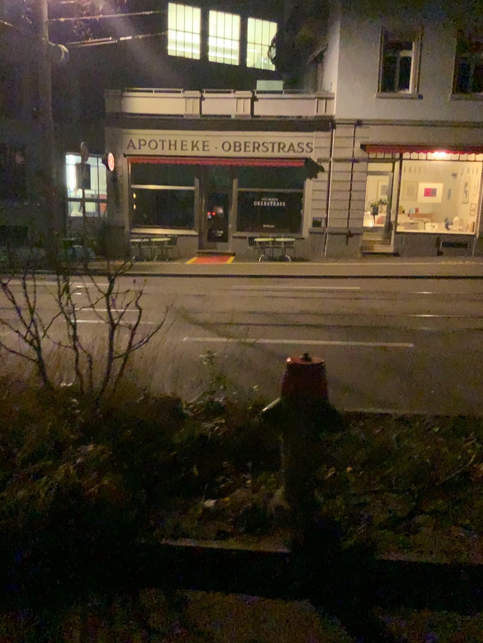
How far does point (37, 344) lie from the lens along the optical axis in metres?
2.97

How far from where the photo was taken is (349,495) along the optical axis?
2.63 metres

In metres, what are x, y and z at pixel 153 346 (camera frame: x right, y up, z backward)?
(-0.57, -0.21, -3.53)

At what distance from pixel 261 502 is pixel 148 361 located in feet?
4.36

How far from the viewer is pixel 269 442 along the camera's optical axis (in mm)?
2961

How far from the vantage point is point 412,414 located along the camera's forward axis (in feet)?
11.6

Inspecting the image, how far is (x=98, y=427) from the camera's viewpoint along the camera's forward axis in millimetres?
3012

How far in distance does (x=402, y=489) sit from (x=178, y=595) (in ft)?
4.03

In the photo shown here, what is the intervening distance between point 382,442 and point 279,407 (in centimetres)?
109

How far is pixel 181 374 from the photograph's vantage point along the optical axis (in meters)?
3.48

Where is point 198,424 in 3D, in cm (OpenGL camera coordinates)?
(-25, -66, -323)

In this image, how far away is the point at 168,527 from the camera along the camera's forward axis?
2.44m

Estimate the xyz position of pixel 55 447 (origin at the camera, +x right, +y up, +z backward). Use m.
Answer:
(-1.01, -0.72, -2.92)

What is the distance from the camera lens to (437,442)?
10.3 ft

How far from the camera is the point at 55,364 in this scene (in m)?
3.34
